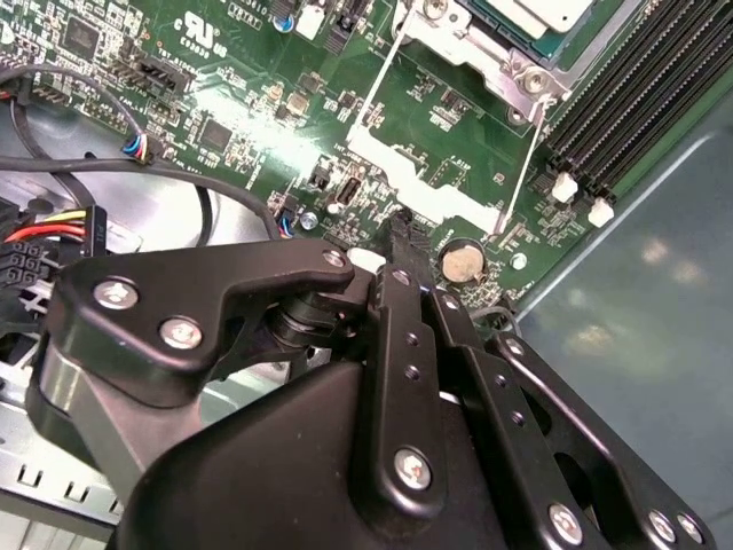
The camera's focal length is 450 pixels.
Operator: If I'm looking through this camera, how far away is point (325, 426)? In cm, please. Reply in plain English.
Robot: Around 7.2 cm.
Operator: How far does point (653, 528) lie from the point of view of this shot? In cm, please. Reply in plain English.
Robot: Looks like 7.9 cm.
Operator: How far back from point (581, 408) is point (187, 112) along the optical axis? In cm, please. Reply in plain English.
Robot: Point (187, 112) is farther by 7.8 cm.
